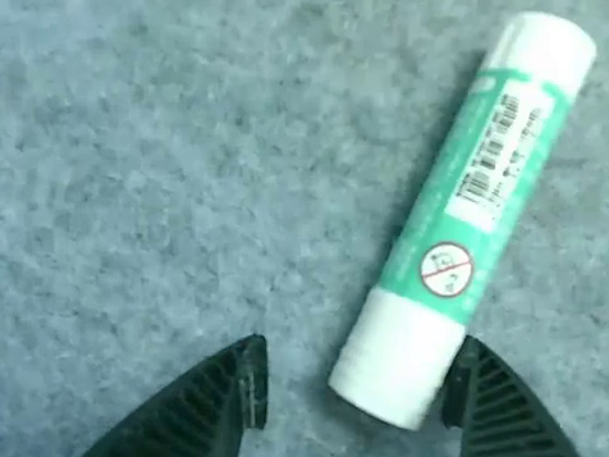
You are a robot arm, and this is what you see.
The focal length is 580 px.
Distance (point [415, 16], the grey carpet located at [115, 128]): 7 centimeters.
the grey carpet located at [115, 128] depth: 12 centimeters.
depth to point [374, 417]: 12 centimeters.
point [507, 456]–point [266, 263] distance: 6 centimeters.
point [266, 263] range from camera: 12 centimeters.
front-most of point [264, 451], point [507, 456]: Point [507, 456].
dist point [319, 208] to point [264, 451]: 5 centimeters.
